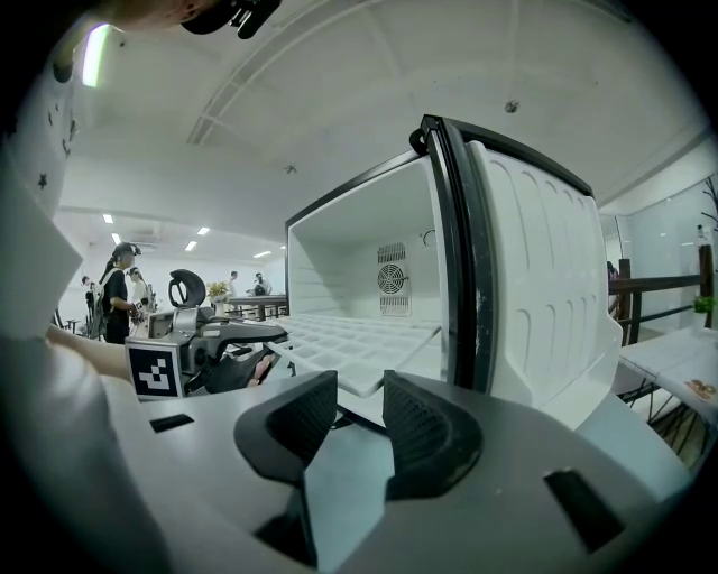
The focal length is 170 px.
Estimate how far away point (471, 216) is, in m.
0.131
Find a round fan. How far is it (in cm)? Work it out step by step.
Pixel: (389, 279)
Endpoints: (380, 289), (400, 269)
Span in the image = sqrt((400 - 380)^2 + (289 - 269)^2) = 28 px
Actual span: about 7.8 cm
Depth = focal length * actual span / span in the image = 170 * 7.8 / 28 = 47.4 cm
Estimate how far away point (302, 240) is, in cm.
44.2
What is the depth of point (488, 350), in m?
0.129
